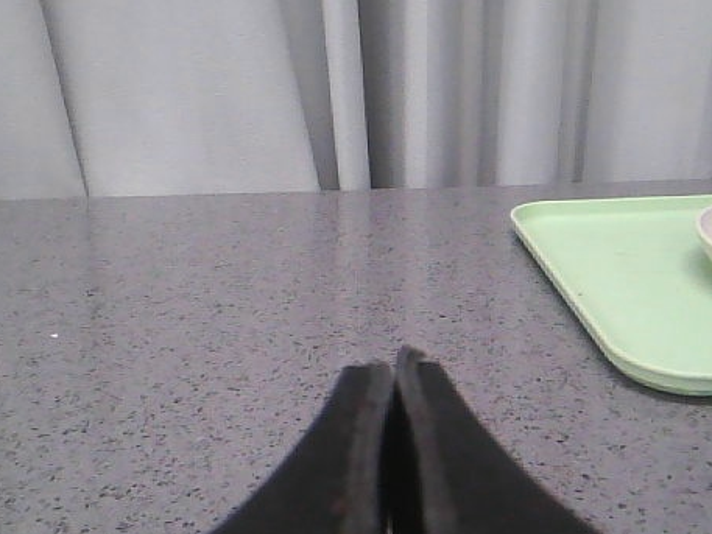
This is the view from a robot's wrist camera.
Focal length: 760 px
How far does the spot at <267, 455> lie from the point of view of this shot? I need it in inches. It's 11.6 inches away.
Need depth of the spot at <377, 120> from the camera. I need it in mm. Around 664 millimetres.
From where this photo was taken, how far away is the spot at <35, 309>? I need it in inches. Roughly 17.3 inches from the viewpoint.
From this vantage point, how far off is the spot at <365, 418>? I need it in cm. Its depth is about 10.0 centimetres.
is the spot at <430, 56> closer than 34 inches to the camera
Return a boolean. true
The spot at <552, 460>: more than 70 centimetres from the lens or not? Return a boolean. false
